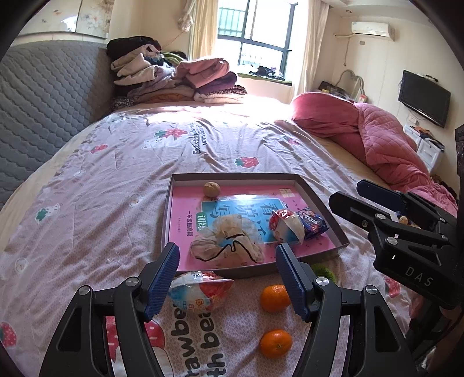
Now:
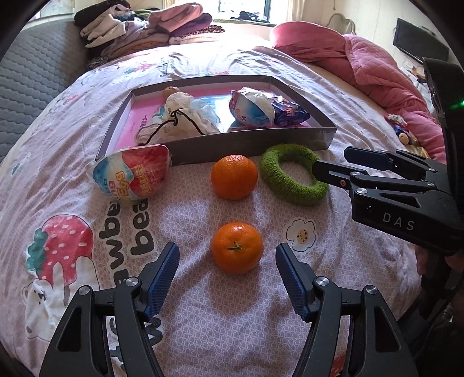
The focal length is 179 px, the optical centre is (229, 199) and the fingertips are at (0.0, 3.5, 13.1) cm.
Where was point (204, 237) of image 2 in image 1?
[254, 337]
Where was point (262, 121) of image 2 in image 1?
[295, 244]
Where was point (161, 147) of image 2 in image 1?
[230, 282]
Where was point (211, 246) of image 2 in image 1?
[260, 344]
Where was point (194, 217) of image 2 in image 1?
[247, 324]
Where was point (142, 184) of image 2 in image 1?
[215, 306]
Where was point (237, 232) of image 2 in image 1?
[279, 337]
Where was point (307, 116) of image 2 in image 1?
[328, 228]
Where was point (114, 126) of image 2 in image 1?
[165, 224]
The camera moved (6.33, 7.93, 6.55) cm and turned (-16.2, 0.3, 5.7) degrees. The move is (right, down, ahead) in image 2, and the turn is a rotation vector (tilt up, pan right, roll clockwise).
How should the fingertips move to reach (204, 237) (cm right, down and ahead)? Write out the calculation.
Same point in image 1: (254, 337)
Lens distortion: too large to triangulate
Depth by eye ~ 14.2 cm
Right of the camera ~ -2.0 cm
Down from the camera ~ 3.2 cm
From the fingertips = (right, down, depth) - fingertips = (-2.0, 3.2, 14.2) - (0.0, 3.5, 13.1) = (-2.0, -0.3, 1.1) cm
Between the fingers? maybe
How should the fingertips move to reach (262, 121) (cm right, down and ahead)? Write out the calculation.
Same point in image 1: (295, 244)
Lens distortion: too large to triangulate
Depth by eye ~ 20.2 cm
Right of the camera ~ 4.0 cm
Down from the camera ~ -9.5 cm
From the fingertips = (right, down, depth) - fingertips = (4.0, -9.5, 20.2) - (0.0, 3.5, 13.1) = (4.0, -13.0, 7.1) cm
Between the fingers? no
